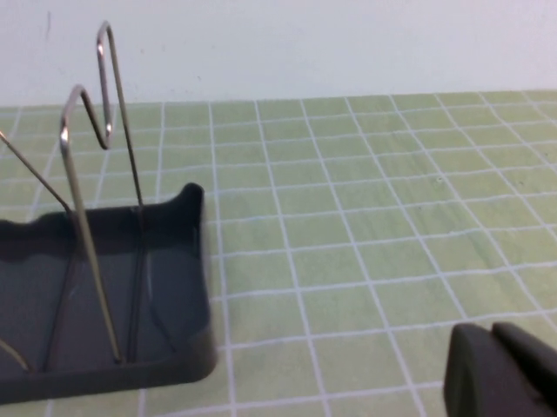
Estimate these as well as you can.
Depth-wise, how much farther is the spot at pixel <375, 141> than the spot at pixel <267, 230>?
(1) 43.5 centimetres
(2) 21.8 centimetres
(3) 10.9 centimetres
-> 3
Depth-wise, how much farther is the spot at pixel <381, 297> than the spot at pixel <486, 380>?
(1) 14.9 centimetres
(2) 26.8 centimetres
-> 2
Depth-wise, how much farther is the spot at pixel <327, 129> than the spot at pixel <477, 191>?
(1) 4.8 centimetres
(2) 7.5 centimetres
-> 2
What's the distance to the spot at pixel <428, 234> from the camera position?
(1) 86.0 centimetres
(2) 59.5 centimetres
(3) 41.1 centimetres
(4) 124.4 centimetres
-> 3
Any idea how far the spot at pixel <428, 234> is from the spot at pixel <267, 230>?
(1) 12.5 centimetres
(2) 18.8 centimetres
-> 1
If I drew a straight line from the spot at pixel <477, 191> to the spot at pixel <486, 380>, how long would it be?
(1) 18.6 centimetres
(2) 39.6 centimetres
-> 2
